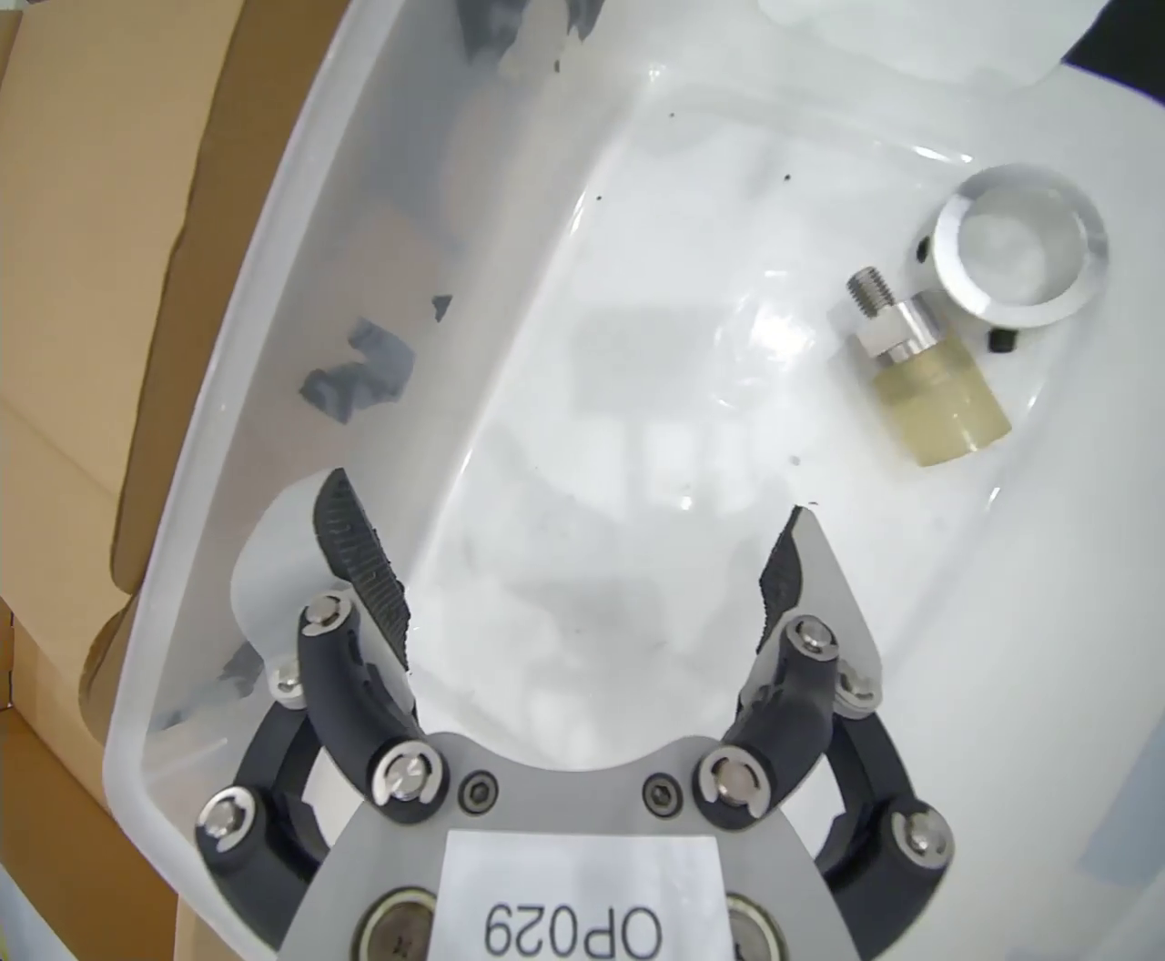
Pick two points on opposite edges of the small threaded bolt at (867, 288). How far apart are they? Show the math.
True size ≈ 1.4 cm
Edge pixels: (857, 271), (881, 309)
Apparent size = √((881 - 857)² + (309 - 271)²) = 45 px
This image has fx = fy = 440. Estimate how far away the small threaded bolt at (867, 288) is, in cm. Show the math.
Distance from the camera = focal length × true size / apparent size = 440 × 1.4 / 45 = 13.7 cm
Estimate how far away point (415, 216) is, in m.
0.13
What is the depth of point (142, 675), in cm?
10.9
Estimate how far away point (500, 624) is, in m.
0.18
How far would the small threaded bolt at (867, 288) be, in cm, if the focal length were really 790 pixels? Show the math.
Distance from the camera = focal length × true size / apparent size = 790 × 1.4 / 45 = 24.6 cm
